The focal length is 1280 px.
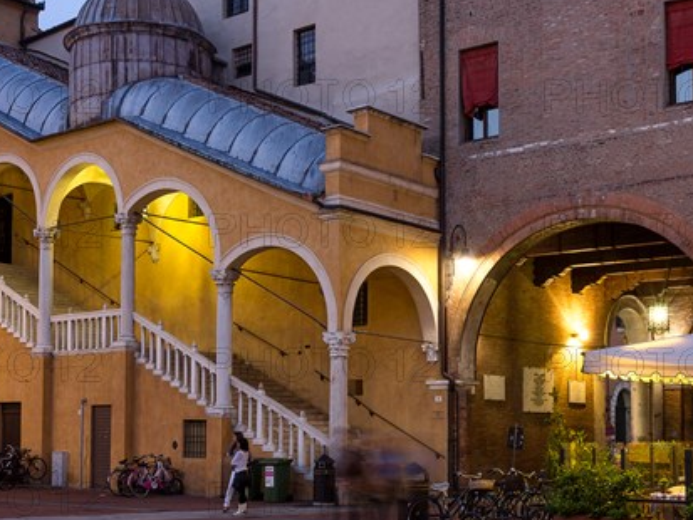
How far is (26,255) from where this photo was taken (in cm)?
3343

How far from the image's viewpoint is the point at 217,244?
2577cm

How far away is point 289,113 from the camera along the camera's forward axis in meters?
27.3

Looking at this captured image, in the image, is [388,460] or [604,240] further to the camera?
[604,240]

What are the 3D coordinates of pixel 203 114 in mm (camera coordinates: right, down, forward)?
(-3049, -3103, 27437)

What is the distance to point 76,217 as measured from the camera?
32.5 m

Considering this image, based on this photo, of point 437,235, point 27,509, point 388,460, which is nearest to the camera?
point 388,460

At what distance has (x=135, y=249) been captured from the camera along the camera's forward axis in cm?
2911

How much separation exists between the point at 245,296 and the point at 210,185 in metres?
4.86

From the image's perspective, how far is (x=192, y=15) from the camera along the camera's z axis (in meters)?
30.8

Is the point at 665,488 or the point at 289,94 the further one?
the point at 289,94

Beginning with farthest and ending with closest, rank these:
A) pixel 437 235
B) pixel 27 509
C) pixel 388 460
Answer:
pixel 437 235 > pixel 27 509 > pixel 388 460

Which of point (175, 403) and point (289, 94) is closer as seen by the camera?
point (175, 403)

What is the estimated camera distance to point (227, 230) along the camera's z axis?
2561cm

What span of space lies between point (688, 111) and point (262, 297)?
1115 centimetres

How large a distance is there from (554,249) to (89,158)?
34.0 ft

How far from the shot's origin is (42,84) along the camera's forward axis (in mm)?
31102

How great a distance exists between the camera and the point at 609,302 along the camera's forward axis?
3135cm

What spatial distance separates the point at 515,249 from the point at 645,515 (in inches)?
350

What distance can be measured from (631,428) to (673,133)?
13661 mm

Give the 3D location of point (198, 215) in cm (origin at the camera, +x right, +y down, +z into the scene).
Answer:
(-351, -106, 3044)

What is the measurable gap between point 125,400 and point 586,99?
11.1 m

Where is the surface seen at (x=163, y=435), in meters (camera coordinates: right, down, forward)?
(-3.72, 3.57, 26.02)
